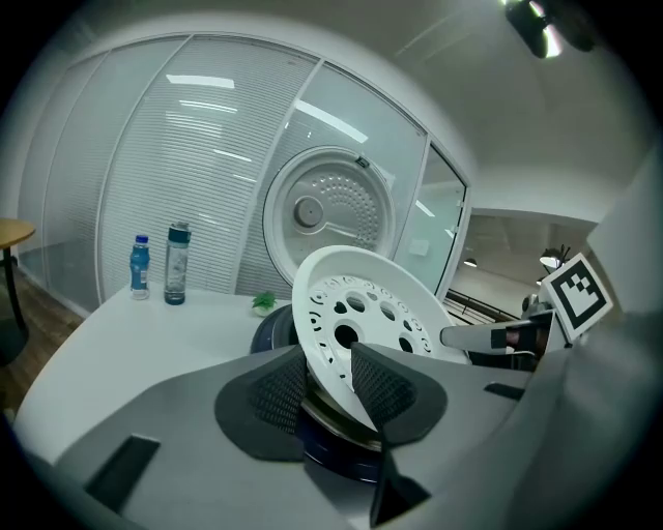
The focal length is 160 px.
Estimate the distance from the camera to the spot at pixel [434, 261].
I'd say 1610 millimeters.
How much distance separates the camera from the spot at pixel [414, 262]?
Approximately 1604 millimeters.
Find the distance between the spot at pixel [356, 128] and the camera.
Roughly 862 millimeters from the viewpoint.
